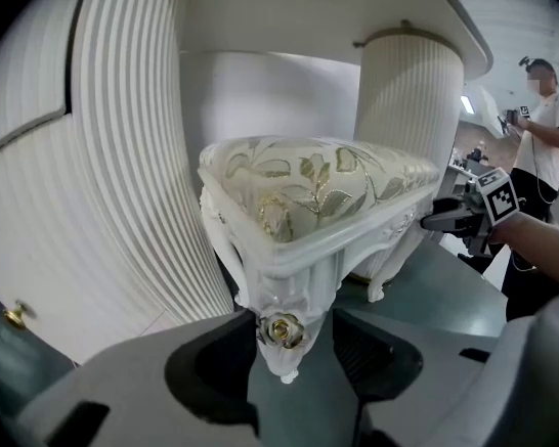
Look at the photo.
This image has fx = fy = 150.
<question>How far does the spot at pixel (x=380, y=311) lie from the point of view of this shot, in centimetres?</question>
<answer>34.7</answer>
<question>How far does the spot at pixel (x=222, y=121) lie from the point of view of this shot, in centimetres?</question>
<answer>42.2</answer>
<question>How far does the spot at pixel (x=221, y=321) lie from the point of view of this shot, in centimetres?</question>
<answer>7.1</answer>
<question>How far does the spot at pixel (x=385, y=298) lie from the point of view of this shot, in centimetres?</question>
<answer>37.3</answer>
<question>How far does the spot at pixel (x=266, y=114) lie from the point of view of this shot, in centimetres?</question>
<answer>46.2</answer>
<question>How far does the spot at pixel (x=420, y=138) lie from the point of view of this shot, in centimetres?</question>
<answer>23.3</answer>
